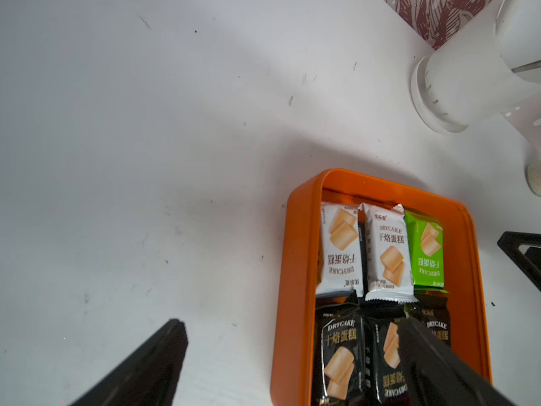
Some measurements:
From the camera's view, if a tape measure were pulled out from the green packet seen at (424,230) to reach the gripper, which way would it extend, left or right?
left

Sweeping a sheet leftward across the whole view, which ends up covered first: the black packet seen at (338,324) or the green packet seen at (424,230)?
the green packet

